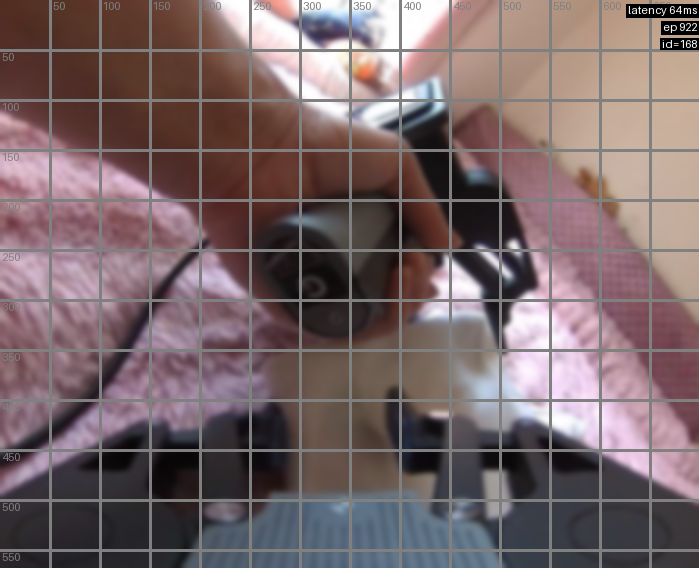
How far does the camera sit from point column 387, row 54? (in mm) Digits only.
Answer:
1352
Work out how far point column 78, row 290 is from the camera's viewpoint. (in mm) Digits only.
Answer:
120
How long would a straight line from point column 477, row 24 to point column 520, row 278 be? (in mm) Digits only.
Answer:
1704
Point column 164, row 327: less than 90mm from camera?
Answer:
no
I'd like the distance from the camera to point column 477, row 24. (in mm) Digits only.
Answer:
1417
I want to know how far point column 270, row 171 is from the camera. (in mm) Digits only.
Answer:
127
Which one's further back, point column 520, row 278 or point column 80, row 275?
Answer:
point column 520, row 278
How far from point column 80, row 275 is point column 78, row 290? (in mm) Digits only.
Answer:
9
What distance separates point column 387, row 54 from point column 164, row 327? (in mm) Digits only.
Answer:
1526
